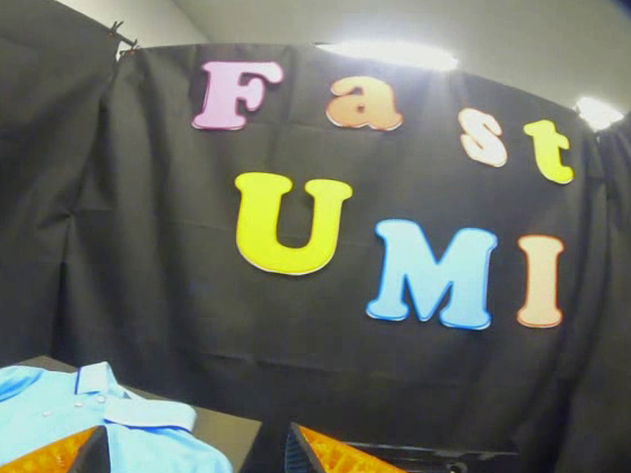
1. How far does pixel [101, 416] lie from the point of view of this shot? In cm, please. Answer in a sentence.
In this image, the depth of pixel [101, 416] is roughly 28.9 centimeters.
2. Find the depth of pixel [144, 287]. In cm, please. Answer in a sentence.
In camera coordinates, pixel [144, 287] has a depth of 89.5 centimeters.
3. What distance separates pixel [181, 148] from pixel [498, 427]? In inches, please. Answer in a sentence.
In the real scene, pixel [181, 148] and pixel [498, 427] are separated by 52.3 inches, point to point.
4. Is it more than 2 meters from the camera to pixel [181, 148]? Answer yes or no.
no
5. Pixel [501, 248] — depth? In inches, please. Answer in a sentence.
The camera is separated from pixel [501, 248] by 37.6 inches.
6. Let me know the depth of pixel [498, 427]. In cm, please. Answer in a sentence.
In this image, the depth of pixel [498, 427] is roughly 84.9 centimeters.
